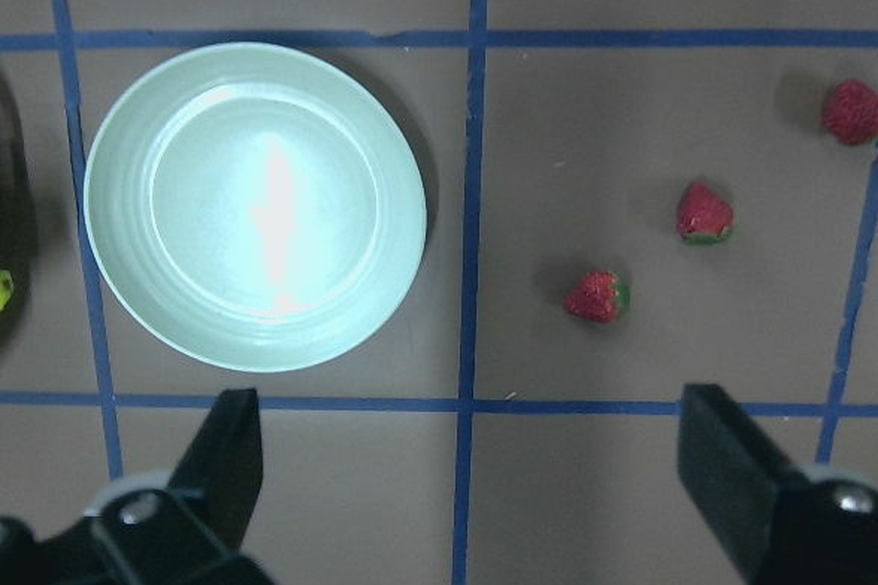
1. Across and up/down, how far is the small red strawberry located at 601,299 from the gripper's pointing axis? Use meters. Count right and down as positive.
[0.091, 0.052]
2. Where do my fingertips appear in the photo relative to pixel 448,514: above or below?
above
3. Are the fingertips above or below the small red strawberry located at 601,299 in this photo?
below
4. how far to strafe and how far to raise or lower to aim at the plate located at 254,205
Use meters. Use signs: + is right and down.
[-0.117, 0.000]
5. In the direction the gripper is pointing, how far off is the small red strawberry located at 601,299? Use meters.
0.250
